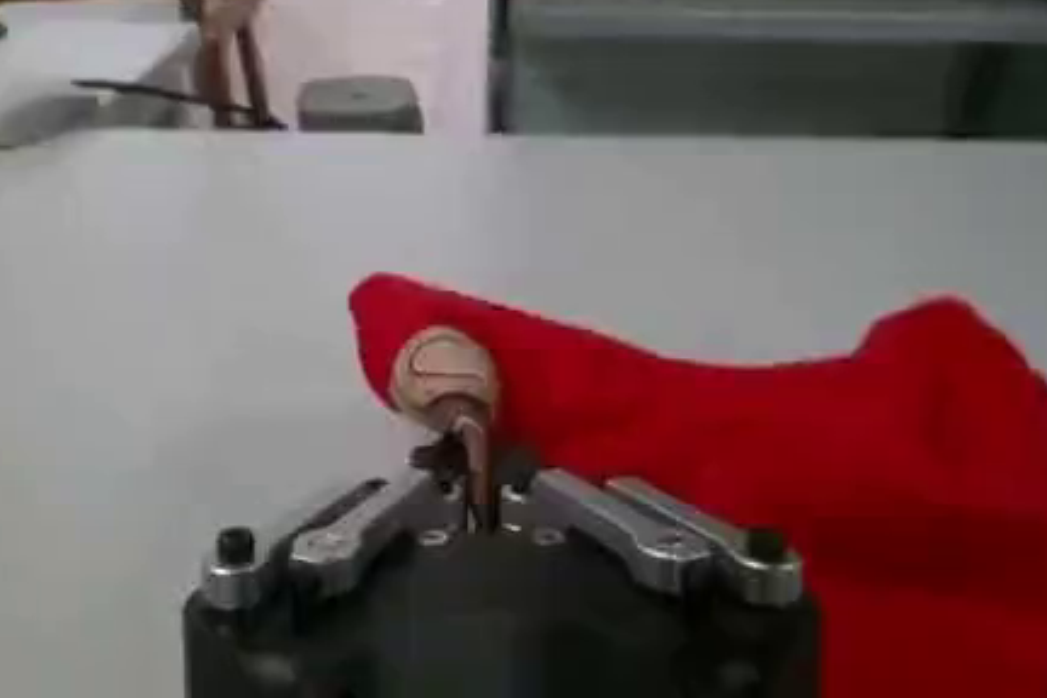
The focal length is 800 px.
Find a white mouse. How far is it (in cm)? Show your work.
Position in the image: (18, 115)
Edge pixels: (19, 79), (39, 141)
Span in the image = √((39 - 19)² + (141 - 79)²) = 65 px
Real span ≈ 5.2 cm
Distance from the camera = focal length × real span / span in the image = 800 × 5.2 / 65 = 64.0 cm
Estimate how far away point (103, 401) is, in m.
0.34
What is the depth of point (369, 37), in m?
1.85
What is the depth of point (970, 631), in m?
0.22
